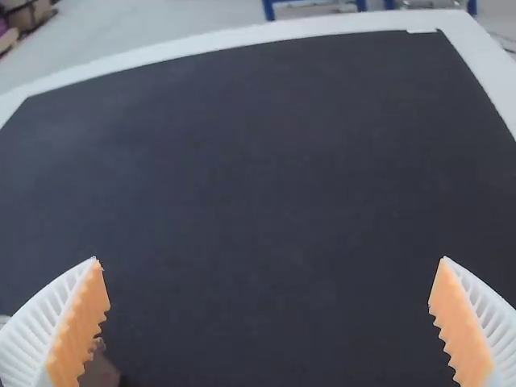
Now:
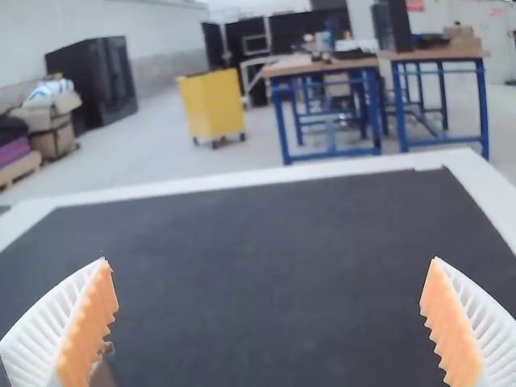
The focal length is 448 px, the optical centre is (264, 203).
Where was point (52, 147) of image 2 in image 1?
[28, 20]
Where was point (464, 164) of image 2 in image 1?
[460, 29]
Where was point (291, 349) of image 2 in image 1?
[284, 266]
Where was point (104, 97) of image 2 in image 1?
out of view
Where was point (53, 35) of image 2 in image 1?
out of view
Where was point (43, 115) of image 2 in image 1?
out of view
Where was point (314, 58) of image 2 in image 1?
out of view
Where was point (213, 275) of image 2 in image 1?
[194, 167]
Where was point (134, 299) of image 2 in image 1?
[113, 206]
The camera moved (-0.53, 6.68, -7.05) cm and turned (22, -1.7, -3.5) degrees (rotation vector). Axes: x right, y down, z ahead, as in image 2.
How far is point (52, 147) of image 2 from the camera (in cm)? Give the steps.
Match in image 1: (28, 20)
Lens distortion: too large to triangulate
Depth ~ 571.7 cm
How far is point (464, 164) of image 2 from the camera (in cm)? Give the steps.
Match in image 1: (460, 29)
Lens distortion: too large to triangulate
Depth ~ 93.2 cm
